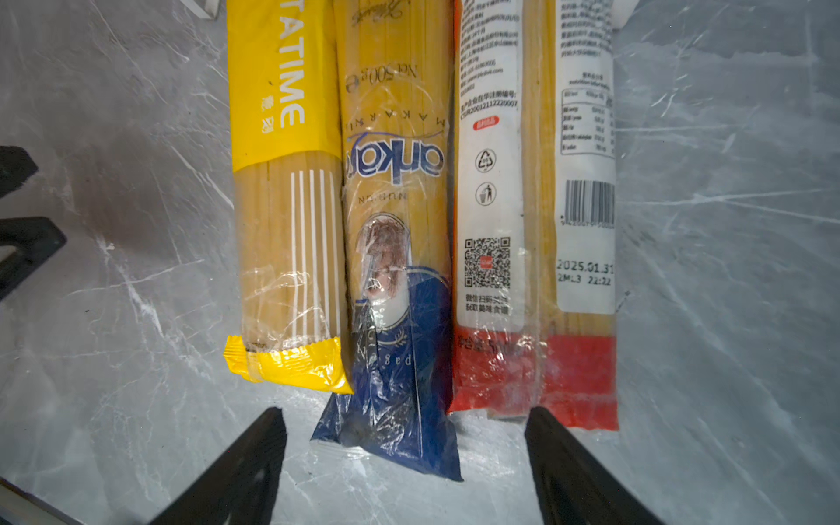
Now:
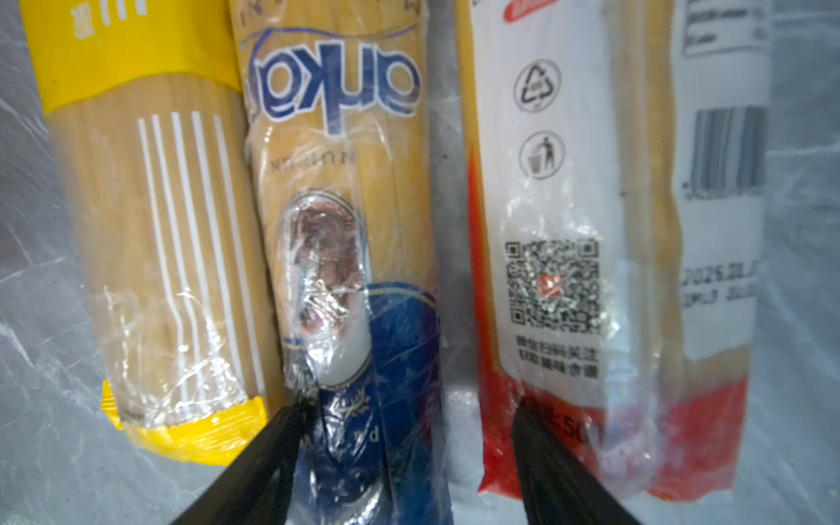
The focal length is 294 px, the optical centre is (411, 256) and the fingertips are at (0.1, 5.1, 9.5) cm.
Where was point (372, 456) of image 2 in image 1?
[405, 374]
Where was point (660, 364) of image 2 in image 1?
[541, 308]
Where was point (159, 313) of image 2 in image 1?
[285, 279]
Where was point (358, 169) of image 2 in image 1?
[408, 203]
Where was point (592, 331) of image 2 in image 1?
[506, 287]
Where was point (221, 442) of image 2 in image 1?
[311, 365]
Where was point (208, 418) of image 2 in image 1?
[305, 346]
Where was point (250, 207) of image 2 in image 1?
[340, 224]
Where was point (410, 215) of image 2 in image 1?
[435, 230]
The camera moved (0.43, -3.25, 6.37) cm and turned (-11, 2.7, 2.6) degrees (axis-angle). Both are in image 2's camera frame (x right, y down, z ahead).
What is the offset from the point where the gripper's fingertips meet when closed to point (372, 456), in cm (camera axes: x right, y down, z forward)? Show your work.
Same point in image 1: (405, 374)
Lens distortion: small
Without the rotation = (405, 374) rotated by (11, -2.7, -2.6) degrees = (396, 313)
Shift in y = 313 - 456 = -143 px
Pixels from centre = 313 - 256 = 57 px
Depth = (focal length · move down - pixels from centre · move ahead) / shift = (294 · (-3.25) - 57 · 6.37) / (-143) = (-955.5 - 363.09) / (-143) = -1318.59 / (-143) = 9.2 cm
Right of the camera ≈ -1.2 cm
Down from the camera ≈ 5.9 cm
Offset = (right, down, depth) - fingertips = (-1.2, 5.9, 9.2) - (0.1, 5.1, 9.5) = (-1.3, 0.8, -0.3) cm
If I closed now, would that point be between the fingertips? yes
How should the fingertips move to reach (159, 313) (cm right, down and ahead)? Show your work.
Same point in image 1: (285, 279)
Lens distortion: small
Without the rotation = (285, 279) rotated by (11, -2.7, -2.6) degrees = (268, 228)
Shift in x = 268 - 159 = 109 px
Pixels from centre = 268 - 411 = -143 px
Depth = (focal length · move right - pixels from centre · move ahead) / shift = (294 · 0.43 - (-143) · 6.37) / 109 = (126.42 - (-910.91)) / 109 = 1037.33 / 109 = 9.5 cm
Right of the camera ≈ -8.2 cm
Down from the camera ≈ 1.7 cm
Offset = (right, down, depth) - fingertips = (-8.2, 1.7, 9.5) - (0.1, 5.1, 9.5) = (-8.3, -3.4, 0.0) cm
If I closed now, would that point be between the fingertips? no
